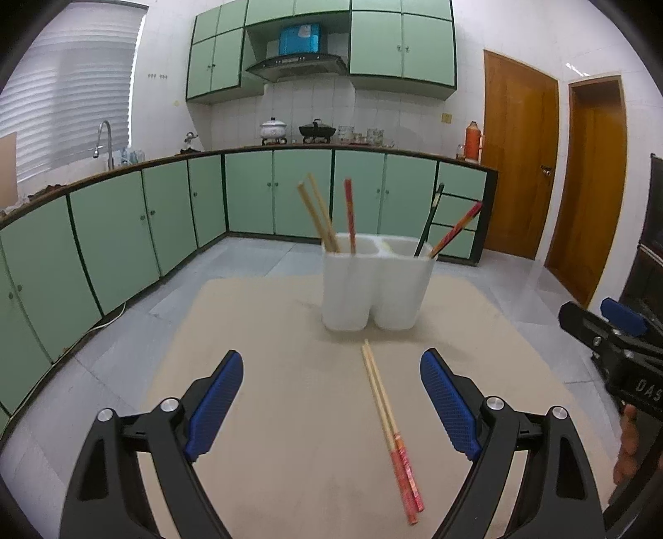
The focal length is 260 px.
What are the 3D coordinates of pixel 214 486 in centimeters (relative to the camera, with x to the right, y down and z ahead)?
(-10.4, 18.3, 15.4)

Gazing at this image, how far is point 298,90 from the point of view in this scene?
1826 mm

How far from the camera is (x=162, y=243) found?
1.31 metres

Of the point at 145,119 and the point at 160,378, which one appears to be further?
the point at 145,119

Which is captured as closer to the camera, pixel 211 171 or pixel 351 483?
pixel 351 483

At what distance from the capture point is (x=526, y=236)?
6.506ft

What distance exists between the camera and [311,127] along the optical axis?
1693 mm

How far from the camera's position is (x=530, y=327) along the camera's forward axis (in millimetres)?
1124

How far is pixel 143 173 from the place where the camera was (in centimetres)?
103.4

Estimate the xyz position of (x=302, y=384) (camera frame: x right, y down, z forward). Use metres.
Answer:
(-0.033, 0.118, 0.275)

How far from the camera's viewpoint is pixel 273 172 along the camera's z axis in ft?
5.77

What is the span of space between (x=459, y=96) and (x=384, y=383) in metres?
2.39

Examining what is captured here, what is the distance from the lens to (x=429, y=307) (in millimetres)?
419

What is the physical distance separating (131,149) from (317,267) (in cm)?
173.3

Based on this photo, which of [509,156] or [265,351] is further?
[509,156]

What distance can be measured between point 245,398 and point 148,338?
105.3 centimetres

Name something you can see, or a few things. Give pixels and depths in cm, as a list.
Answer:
- white two-compartment utensil holder (375, 286): 32.7 cm
- beige table (269, 332): 35.1 cm

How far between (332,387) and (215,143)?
9.136 feet
